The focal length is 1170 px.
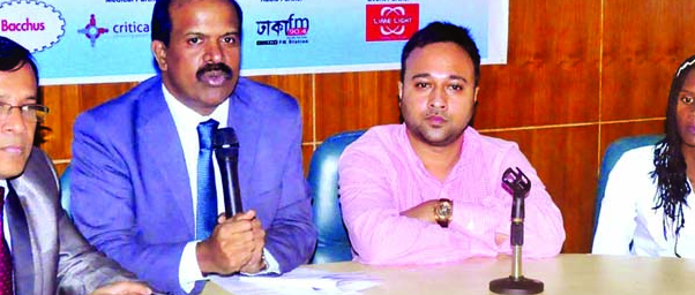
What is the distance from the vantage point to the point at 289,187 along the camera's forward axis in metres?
3.62

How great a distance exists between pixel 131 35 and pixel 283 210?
4.03 feet

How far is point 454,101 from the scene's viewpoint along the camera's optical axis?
3684mm

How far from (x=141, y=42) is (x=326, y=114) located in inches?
35.8

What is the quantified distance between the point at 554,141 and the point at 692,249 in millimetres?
1841

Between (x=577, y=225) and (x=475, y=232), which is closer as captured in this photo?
(x=475, y=232)

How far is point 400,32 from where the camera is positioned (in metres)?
5.07

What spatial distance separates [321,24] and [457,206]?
1615 millimetres

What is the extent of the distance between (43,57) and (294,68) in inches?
41.7

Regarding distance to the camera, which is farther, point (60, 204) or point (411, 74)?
point (411, 74)

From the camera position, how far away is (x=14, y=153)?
2.88 m

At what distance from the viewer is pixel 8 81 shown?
2.88m

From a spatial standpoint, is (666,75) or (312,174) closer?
(312,174)

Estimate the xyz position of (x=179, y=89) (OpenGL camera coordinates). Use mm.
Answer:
(-507, 176, -3529)

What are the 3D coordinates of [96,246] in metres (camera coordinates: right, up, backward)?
(-0.72, -0.28, -3.33)

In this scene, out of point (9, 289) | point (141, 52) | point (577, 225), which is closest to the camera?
point (9, 289)

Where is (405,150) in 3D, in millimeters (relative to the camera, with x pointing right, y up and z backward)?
(188, -9, -3762)

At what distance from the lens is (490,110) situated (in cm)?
541

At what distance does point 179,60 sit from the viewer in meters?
3.52

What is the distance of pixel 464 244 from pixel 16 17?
1.88m

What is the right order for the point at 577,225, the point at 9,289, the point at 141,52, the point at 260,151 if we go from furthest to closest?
the point at 577,225, the point at 141,52, the point at 260,151, the point at 9,289

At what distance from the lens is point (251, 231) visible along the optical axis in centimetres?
306

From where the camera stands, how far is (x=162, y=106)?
11.6 feet
